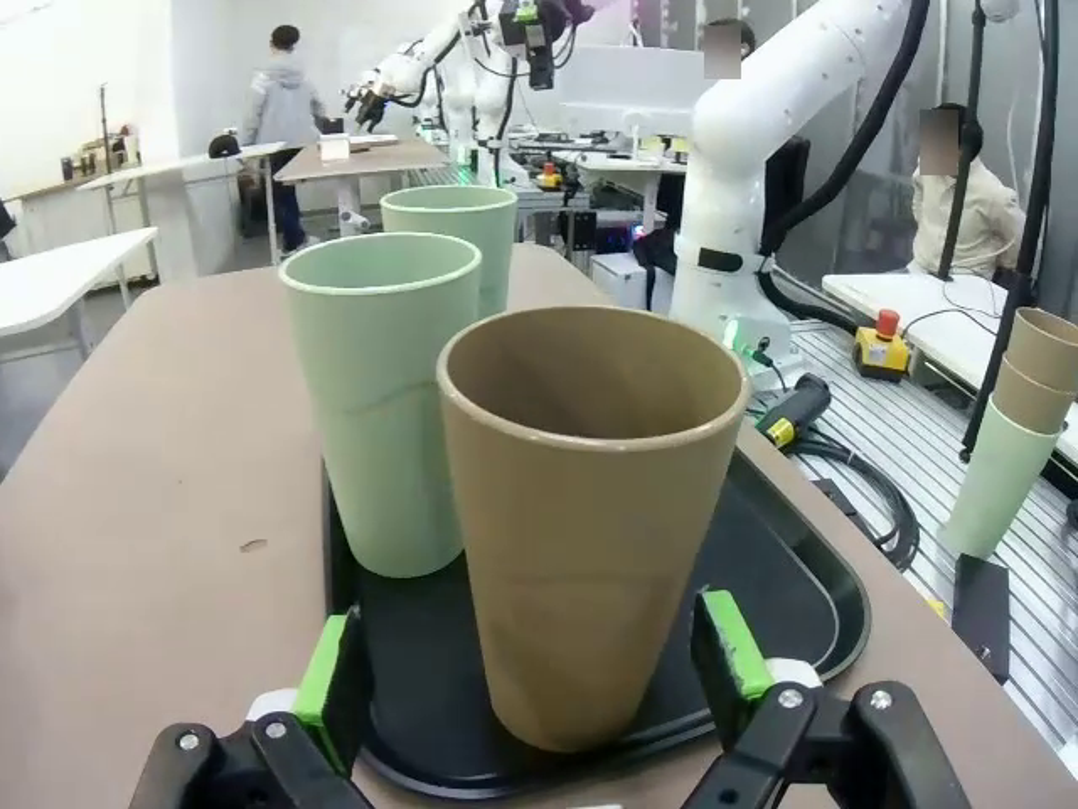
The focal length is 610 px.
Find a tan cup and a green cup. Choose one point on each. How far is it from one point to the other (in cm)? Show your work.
Tan cup: pixel (593, 420), depth: about 21.7 cm
Green cup: pixel (379, 302), depth: about 21.4 cm
Gap in the image plane: about 8.8 cm
Depth gap = 21.7 - 21.4 = 0.3 cm
Distance = sqrt(gap in the image plane^2 + depth gap^2) = sqrt(8.8^2 + 0.3^2) = 8.8 cm
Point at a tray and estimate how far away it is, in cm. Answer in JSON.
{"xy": [440, 742], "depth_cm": 22.3}
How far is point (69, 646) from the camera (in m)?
0.24
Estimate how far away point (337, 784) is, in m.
0.08
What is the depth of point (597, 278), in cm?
223.0
